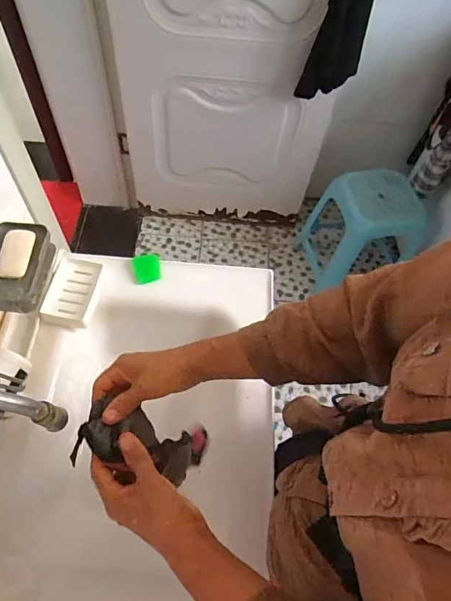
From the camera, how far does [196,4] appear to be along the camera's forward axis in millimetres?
1118

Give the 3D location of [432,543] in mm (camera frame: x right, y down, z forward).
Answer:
(109, 129, 227)

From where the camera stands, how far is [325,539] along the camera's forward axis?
40.5cm

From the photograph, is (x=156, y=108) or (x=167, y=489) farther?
(x=156, y=108)

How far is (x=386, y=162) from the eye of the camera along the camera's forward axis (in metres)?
1.824

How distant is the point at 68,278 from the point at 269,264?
1143 mm

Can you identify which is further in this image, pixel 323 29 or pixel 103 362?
pixel 323 29

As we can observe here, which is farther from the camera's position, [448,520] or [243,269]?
[243,269]

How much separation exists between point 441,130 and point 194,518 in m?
1.371

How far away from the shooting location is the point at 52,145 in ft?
6.000

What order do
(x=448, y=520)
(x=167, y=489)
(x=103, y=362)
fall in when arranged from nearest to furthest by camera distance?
1. (x=448, y=520)
2. (x=167, y=489)
3. (x=103, y=362)

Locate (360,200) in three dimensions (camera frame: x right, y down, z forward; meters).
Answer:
(0.438, -0.330, 1.370)

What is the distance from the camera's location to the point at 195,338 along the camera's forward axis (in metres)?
0.763

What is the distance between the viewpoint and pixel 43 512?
1.917 ft

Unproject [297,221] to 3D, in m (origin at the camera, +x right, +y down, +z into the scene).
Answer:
(0.316, -0.353, 1.838)

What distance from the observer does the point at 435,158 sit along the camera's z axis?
4.247ft

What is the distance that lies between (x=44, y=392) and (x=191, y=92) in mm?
1081

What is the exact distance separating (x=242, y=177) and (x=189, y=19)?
59.9 centimetres

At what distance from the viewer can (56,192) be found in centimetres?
182.8

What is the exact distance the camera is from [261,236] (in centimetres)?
183.0

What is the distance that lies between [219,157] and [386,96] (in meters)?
0.642

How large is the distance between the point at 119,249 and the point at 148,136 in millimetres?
574

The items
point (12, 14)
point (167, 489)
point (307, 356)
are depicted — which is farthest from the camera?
point (12, 14)
